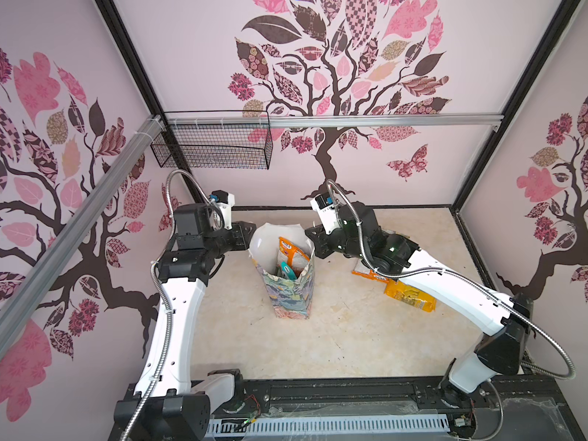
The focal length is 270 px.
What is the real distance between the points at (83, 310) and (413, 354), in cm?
90.1
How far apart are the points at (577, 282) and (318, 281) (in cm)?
75.2
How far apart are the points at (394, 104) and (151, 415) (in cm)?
102.9
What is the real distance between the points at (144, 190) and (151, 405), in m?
0.665
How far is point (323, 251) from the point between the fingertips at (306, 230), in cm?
10.8
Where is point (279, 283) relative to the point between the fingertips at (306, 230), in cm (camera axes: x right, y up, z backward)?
-7.2, -14.1, -0.4
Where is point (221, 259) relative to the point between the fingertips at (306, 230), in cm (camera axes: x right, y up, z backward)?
-19.4, -6.7, 8.5
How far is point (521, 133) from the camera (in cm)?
92.8
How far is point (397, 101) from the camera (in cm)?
91.6
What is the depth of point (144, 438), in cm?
39.1
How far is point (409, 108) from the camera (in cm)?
93.7
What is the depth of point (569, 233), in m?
0.726
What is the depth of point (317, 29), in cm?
74.5
